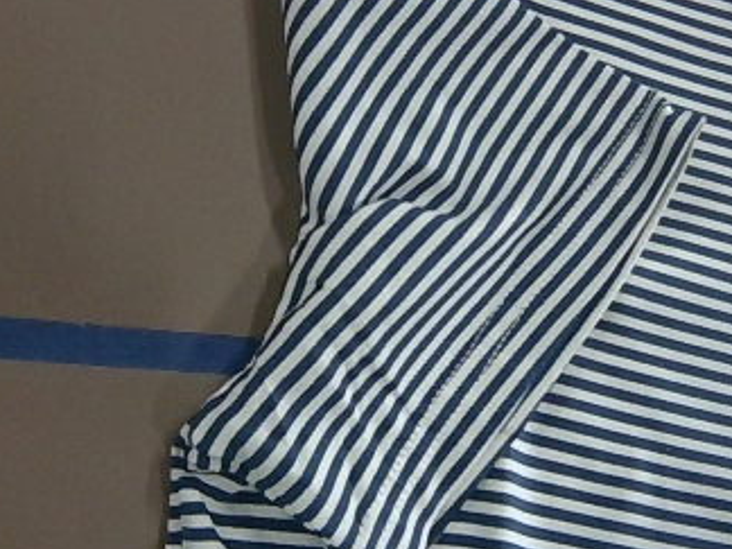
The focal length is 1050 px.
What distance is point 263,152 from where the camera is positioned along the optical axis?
0.921 feet

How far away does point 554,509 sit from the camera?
289 millimetres

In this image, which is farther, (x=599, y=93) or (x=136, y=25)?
(x=599, y=93)

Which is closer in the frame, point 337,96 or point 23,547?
point 23,547

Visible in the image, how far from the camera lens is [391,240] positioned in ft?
0.905

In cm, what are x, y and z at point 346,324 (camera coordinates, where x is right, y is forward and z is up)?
(-0.5, 26.8, -1.3)

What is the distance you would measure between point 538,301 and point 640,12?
0.105 m

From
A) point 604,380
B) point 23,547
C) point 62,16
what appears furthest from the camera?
point 604,380

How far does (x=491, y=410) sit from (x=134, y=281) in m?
0.099

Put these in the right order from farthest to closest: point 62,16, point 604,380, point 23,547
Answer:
point 604,380, point 62,16, point 23,547

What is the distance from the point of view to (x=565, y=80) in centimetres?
30.5

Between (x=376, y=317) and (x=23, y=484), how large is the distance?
0.302 feet

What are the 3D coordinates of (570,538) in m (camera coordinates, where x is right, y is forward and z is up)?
(0.057, 0.289, -0.073)

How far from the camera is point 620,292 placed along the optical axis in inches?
11.90

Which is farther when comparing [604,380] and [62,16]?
[604,380]

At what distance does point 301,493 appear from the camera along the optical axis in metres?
0.254

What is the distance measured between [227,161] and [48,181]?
0.044 m

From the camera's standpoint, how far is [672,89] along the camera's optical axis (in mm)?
325

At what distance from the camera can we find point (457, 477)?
278mm

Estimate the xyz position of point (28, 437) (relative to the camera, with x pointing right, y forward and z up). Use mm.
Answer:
(-79, 256, -38)

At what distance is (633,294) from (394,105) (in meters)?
0.090

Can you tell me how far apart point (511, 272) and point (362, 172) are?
0.052 m

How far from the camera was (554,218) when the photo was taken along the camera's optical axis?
0.298 m
